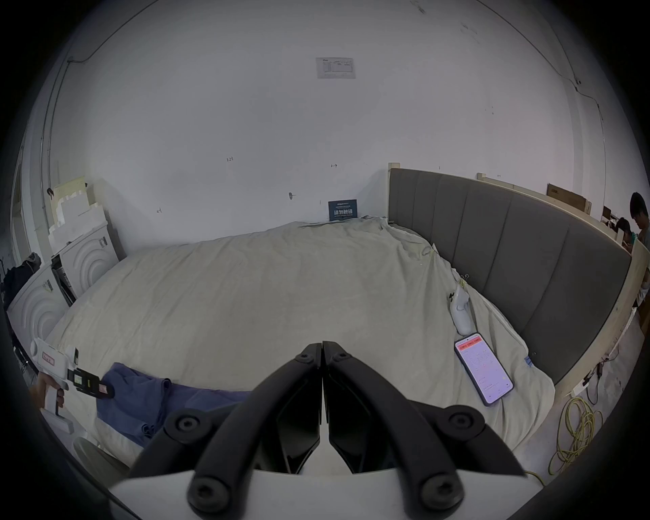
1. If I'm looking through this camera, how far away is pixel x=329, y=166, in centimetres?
104.2 centimetres
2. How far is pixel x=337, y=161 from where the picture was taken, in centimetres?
103.2 centimetres
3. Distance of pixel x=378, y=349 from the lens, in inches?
14.1 inches
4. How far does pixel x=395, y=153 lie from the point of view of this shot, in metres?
1.025 metres
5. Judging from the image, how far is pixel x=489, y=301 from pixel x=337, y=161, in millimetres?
1015 millimetres
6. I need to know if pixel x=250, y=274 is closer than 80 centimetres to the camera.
yes
